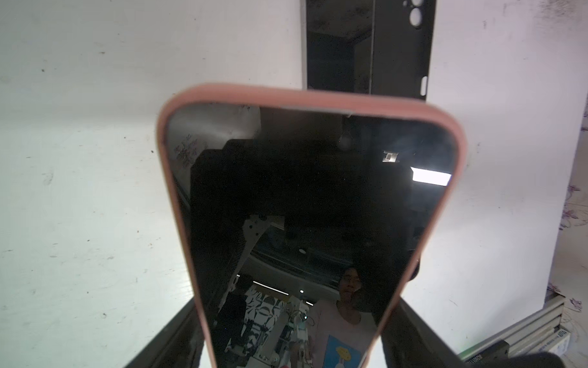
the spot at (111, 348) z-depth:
19.1 centimetres
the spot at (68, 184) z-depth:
15.9 centimetres
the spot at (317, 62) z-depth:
19.6 centimetres
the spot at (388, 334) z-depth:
8.5 centimetres
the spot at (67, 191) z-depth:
16.0 centimetres
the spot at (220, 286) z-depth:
8.6 centimetres
